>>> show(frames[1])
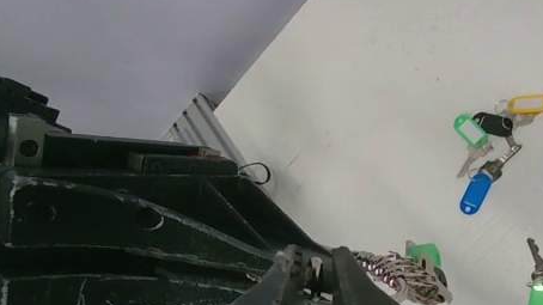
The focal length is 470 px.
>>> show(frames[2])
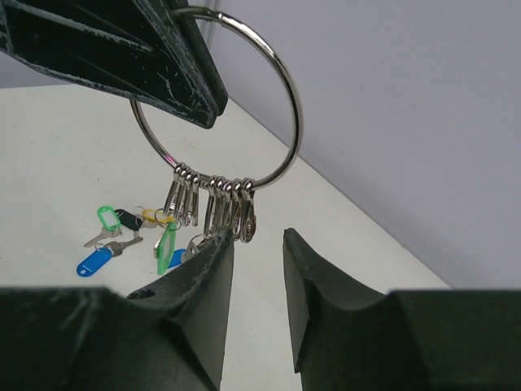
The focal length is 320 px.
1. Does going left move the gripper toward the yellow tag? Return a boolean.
True
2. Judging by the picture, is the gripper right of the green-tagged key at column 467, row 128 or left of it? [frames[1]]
Left
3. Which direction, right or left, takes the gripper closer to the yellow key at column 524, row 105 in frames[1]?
Right
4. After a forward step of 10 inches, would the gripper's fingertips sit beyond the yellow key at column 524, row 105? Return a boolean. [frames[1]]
False
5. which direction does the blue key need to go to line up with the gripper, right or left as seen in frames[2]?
Right
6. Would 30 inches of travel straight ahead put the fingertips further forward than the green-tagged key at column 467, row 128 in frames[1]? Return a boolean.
True
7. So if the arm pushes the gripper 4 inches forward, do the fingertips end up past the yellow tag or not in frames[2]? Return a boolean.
False
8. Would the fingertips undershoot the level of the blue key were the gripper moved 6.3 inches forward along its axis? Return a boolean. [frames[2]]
False
